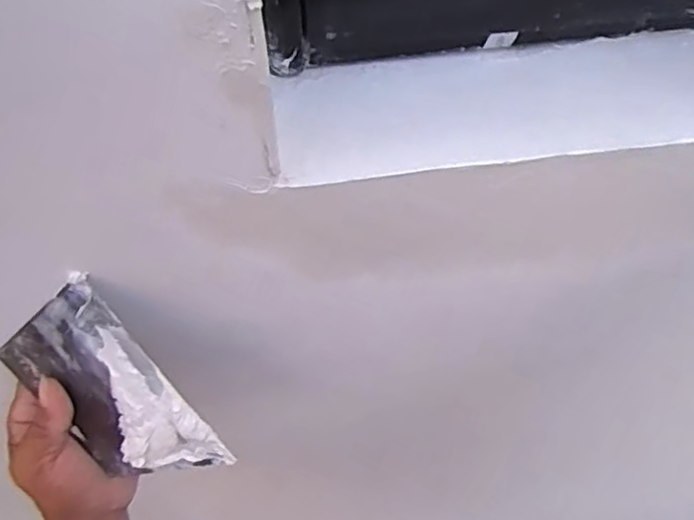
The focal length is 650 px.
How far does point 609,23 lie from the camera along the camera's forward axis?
380 millimetres

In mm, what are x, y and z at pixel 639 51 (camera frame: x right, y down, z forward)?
(170, -122, 390)

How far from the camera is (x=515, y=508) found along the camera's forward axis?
40.43 inches

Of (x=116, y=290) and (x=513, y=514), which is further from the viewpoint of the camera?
(x=513, y=514)

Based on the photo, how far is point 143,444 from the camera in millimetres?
393

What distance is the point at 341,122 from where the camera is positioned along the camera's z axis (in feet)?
1.13

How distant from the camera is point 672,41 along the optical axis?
394 mm

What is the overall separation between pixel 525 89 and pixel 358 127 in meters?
0.10

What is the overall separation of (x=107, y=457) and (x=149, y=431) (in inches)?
2.40

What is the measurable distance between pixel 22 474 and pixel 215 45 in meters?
0.30

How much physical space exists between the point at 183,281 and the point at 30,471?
6.00 inches

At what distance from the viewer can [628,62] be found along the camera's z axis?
15.15 inches

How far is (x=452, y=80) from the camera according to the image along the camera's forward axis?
37.2cm

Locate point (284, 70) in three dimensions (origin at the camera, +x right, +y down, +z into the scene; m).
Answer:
(-0.035, -0.105, 0.360)

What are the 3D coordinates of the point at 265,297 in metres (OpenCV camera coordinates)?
(-0.052, 0.024, 0.412)

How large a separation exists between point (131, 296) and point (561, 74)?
278mm

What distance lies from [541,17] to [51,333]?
32.9 centimetres

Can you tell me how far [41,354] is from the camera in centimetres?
38.4

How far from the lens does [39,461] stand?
1.273ft

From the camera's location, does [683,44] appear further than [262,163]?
Yes

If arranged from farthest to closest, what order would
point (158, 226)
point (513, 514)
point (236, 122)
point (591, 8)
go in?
point (513, 514) → point (591, 8) → point (158, 226) → point (236, 122)

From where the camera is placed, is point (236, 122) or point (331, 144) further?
point (331, 144)

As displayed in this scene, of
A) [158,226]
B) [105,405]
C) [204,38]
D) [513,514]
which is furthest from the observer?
[513,514]
